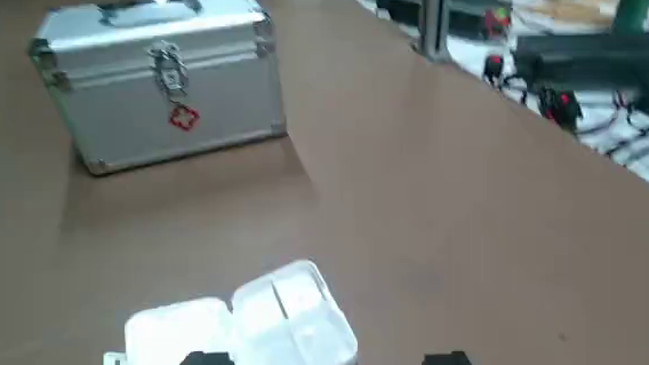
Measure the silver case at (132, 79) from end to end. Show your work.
Actual size ≈ 24.3 cm
Endpoints: (53, 97), (275, 48)
Size in the image = √((275 - 53)² + (97 - 48)²) = 227 px
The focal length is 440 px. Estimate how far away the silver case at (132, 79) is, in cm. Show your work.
Distance from the camera = focal length · actual size / size in the image = 440 · 24.3 / 227 = 47.1 cm
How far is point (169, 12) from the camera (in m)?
0.493
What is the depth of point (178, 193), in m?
0.505
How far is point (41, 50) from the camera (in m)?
0.437
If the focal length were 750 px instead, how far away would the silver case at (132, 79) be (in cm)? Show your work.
Distance from the camera = focal length · actual size / size in the image = 750 · 24.3 / 227 = 80.3 cm
